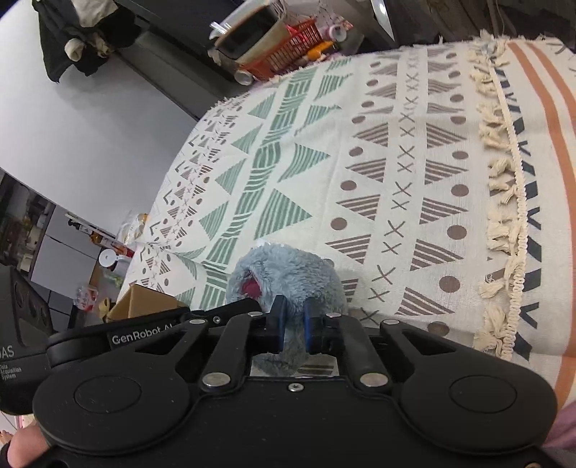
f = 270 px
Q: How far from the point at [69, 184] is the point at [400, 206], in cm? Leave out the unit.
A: 156.9
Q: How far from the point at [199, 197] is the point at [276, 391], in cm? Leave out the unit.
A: 49.7
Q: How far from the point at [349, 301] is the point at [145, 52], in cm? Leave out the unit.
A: 161.5
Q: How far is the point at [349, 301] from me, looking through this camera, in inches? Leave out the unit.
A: 9.2
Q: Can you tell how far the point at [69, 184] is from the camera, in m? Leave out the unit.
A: 1.047
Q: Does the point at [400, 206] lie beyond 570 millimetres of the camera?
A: No
